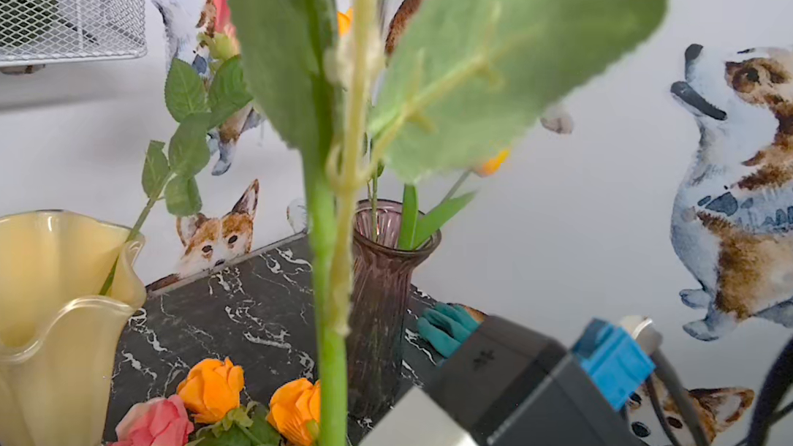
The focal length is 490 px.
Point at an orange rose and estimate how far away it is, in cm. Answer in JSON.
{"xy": [210, 390], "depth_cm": 48.4}
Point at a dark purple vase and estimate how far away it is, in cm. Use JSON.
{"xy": [384, 265], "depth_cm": 46.3}
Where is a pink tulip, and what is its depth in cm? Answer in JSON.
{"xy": [156, 426], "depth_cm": 44.2}
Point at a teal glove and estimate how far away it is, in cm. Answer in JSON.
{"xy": [448, 323], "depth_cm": 67.9}
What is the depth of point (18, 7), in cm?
34.1
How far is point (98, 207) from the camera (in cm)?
58.0
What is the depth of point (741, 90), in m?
0.525
